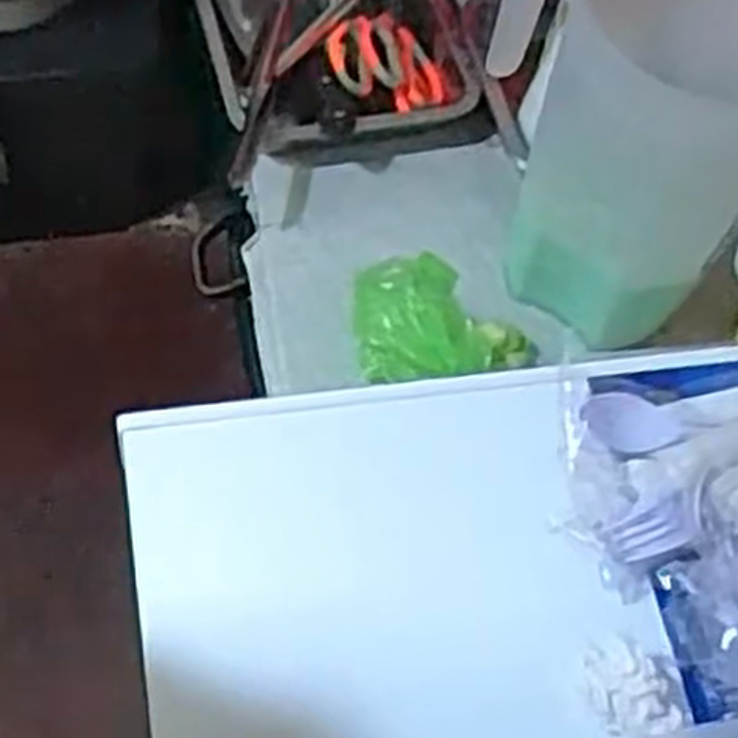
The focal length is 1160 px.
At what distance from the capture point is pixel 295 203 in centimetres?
94.8

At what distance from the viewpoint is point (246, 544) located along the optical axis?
64.9 centimetres

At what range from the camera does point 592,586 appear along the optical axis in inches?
24.47

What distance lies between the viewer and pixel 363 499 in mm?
654

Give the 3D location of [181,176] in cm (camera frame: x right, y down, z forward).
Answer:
(-27.0, -27.2, 167.4)

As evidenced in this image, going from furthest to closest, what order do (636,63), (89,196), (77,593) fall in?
(89,196) > (77,593) > (636,63)

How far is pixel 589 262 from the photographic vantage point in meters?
0.839

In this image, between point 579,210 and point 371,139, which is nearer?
point 579,210

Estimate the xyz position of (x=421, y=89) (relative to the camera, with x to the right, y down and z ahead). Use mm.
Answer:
(41, -229, 1001)

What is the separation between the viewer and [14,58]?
147.9 centimetres

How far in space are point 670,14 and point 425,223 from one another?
0.784 ft

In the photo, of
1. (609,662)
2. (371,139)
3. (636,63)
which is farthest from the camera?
(371,139)

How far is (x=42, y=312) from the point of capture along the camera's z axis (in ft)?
5.527

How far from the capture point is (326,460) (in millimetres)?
658

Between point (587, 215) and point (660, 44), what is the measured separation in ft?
0.386

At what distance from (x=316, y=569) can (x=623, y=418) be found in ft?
0.625

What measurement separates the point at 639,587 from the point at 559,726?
3.31 inches

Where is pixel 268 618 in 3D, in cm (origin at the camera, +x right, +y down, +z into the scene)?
(-5.6, 14.1, 63.9)

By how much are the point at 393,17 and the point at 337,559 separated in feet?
1.873

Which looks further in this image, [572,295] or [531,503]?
[572,295]

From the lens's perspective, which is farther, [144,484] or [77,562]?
[77,562]

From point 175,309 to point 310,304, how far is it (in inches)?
31.02

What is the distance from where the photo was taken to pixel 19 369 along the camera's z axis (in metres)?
1.641
